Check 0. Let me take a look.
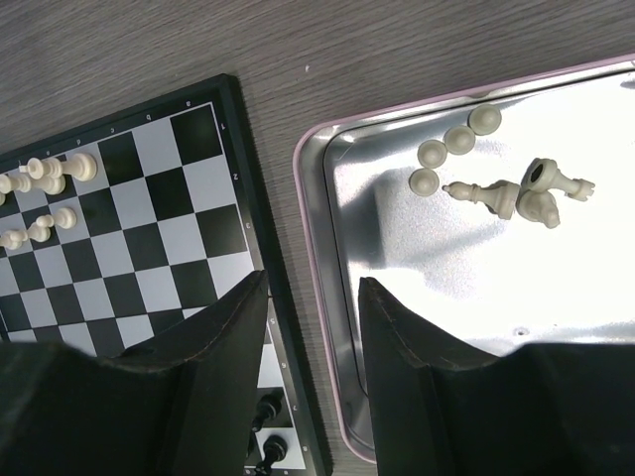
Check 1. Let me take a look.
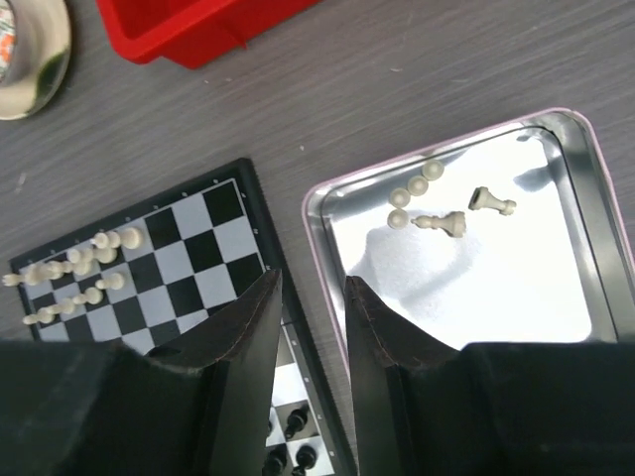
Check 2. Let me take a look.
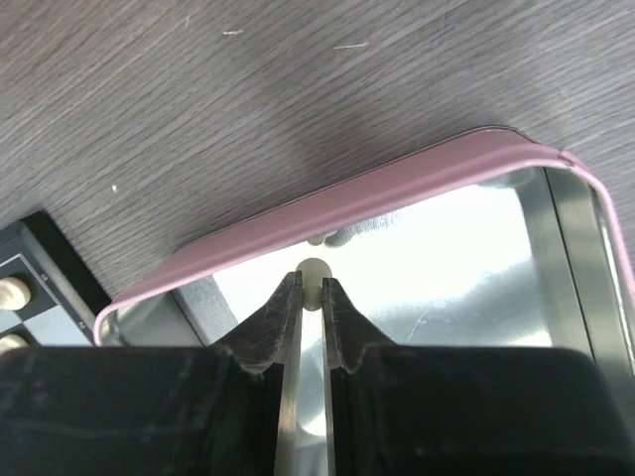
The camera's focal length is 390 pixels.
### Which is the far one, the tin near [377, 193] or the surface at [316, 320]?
surface at [316, 320]

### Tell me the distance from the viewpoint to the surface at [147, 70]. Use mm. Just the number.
165

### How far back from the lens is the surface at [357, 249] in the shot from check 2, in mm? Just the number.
175

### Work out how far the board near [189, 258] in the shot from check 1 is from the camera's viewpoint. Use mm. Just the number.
337

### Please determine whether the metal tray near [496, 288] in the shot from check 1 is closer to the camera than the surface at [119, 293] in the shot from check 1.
yes

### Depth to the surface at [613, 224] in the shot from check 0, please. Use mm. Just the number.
200

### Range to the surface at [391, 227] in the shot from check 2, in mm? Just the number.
168

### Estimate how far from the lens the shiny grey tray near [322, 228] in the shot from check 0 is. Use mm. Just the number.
227

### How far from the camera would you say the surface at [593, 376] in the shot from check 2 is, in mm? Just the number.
33

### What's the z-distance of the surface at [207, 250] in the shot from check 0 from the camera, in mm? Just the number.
260

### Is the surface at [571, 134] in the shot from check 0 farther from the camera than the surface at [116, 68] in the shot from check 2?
yes

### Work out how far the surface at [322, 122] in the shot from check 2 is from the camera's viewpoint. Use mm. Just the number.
159

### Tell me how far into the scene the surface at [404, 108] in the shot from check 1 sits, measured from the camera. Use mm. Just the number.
300

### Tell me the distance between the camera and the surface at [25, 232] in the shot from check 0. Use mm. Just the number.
305

